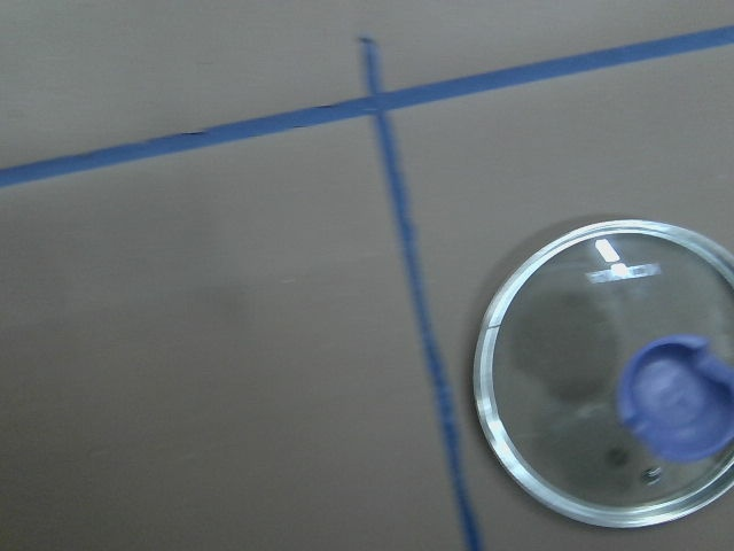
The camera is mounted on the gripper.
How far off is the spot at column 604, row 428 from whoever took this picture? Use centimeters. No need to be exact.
31

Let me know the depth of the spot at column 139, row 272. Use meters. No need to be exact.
0.30

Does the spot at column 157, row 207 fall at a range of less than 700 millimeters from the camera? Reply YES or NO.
YES

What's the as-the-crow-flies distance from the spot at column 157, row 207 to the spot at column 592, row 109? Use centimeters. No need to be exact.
25

